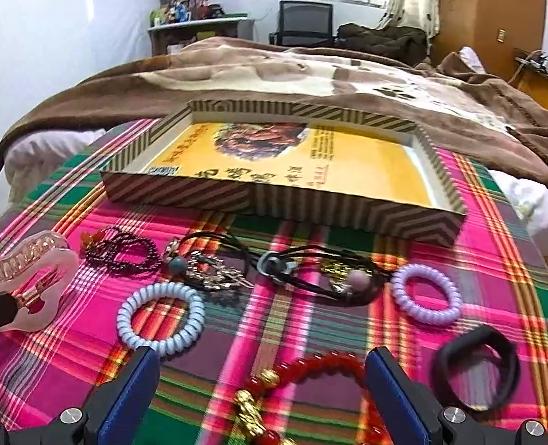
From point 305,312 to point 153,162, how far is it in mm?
256

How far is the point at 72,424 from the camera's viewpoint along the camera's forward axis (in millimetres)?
56

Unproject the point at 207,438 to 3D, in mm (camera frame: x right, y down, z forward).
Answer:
(-31, 101, 119)

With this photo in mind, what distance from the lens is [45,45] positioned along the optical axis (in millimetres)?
1092

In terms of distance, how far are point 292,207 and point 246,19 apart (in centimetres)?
241.6

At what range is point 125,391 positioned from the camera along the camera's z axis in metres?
0.074

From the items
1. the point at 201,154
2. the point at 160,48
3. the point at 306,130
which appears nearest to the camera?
the point at 201,154

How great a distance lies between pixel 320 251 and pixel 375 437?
0.137 metres

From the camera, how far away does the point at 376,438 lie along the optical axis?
11.7 cm

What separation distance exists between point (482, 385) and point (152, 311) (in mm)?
213

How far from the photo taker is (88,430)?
55mm

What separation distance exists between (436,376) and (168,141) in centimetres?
38.3

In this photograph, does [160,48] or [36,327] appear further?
[160,48]

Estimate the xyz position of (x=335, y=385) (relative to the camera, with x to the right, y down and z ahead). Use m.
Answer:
(0.033, 0.083, 0.144)

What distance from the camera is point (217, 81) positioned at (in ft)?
2.564

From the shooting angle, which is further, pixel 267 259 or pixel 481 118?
pixel 481 118

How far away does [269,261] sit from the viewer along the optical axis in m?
0.204

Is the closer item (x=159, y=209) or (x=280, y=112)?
(x=159, y=209)

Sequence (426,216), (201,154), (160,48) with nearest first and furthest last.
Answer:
(426,216), (201,154), (160,48)

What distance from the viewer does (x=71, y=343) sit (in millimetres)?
154

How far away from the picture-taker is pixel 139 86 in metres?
0.689

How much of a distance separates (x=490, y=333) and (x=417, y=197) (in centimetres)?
16.9

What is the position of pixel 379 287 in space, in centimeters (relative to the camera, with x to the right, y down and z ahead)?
(7.0, 4.1, 19.6)
